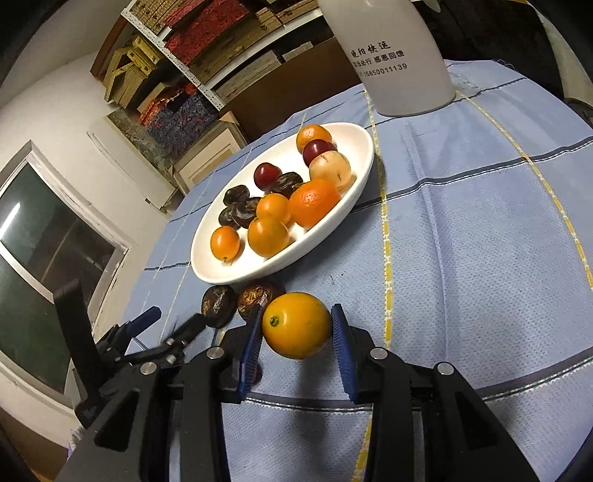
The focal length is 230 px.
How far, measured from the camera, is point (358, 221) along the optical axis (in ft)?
0.634

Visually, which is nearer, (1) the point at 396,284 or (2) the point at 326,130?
(1) the point at 396,284

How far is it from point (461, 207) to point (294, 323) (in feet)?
0.479

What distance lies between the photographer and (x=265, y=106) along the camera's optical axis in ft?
3.173

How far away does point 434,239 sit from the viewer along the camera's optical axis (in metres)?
0.139

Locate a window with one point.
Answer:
(41,267)

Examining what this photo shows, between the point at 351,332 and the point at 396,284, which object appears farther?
the point at 396,284

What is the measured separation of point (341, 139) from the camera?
25.6 cm

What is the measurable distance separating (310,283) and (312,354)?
0.079 metres

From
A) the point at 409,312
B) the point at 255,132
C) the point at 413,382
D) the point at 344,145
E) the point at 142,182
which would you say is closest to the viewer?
the point at 413,382

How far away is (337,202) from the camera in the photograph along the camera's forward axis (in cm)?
17.5

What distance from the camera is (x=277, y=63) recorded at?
2.715 ft

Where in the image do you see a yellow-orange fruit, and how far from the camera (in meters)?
(297, 324), 0.107 meters

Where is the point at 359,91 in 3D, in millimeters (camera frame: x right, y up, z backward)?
(131, 342, -385)

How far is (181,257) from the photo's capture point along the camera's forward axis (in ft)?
1.294

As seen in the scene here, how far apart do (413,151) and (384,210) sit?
8.5 cm

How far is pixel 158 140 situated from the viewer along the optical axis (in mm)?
1273

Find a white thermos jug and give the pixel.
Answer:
(389, 56)

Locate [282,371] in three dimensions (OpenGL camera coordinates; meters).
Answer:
(-0.012, -0.086, -0.149)

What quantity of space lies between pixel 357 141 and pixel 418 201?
0.350 feet

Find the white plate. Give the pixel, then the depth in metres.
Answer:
(356, 148), 0.226 metres
